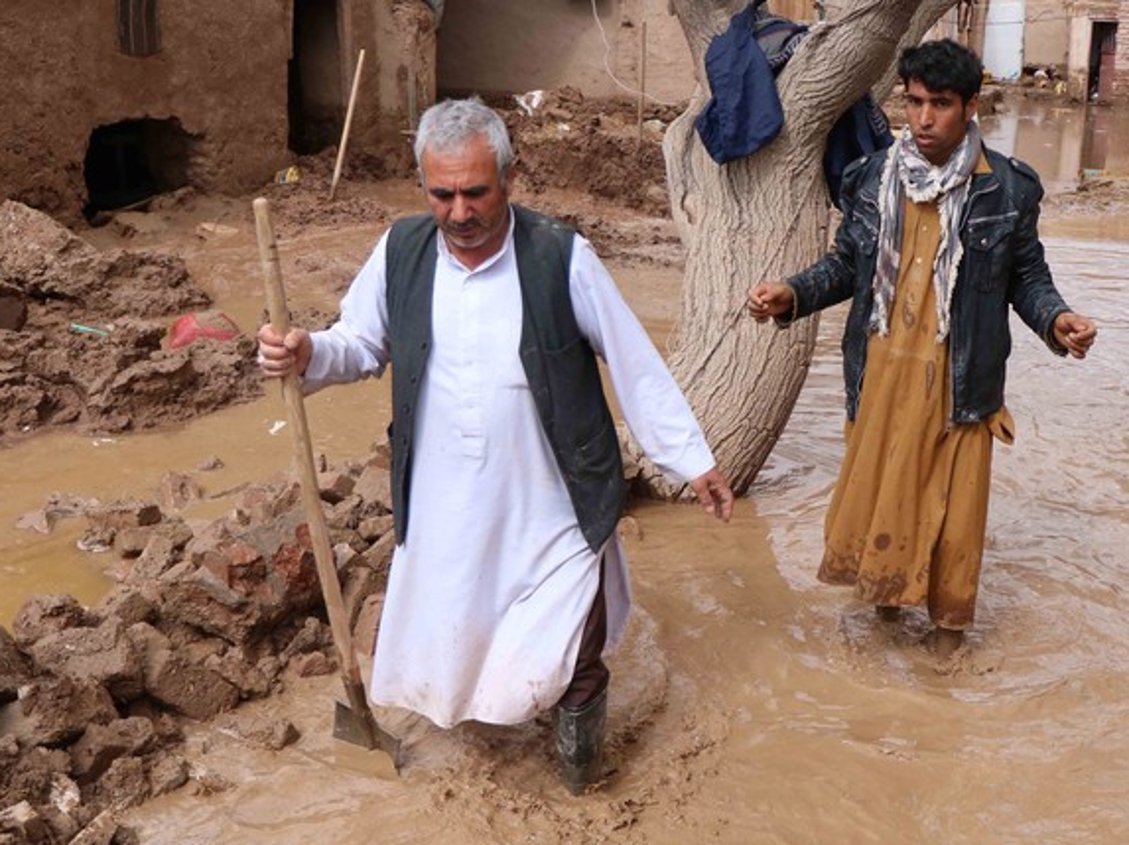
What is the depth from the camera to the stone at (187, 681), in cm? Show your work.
Edges: (146, 665), (236, 706)
True size across the view ≈ 29.0 cm
Apparent size = √((236 - 146)² + (706 - 665)²) = 99 px
Focal length ≈ 1360 px
Distance = focal length × true size / apparent size = 1360 × 29.0 / 99 = 398.4 cm
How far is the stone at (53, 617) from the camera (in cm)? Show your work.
Edges: (13, 630), (85, 606)
True size across the view ≈ 23.6 cm
Apparent size = √((85 - 13)² + (630 - 606)²) = 76 px
Distance = focal length × true size / apparent size = 1360 × 23.6 / 76 = 422.3 cm
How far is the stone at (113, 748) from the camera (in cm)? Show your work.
Edges: (70, 771), (155, 726)
True size across the view ≈ 26.1 cm
Apparent size = √((155 - 70)² + (771 - 726)²) = 96 px
Distance = focal length × true size / apparent size = 1360 × 26.1 / 96 = 369.8 cm
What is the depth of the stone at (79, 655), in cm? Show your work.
Edges: (34, 659), (143, 660)
True size across the view ≈ 31.6 cm
Apparent size = √((143 - 34)² + (660 - 659)²) = 109 px
Distance = focal length × true size / apparent size = 1360 × 31.6 / 109 = 394.3 cm
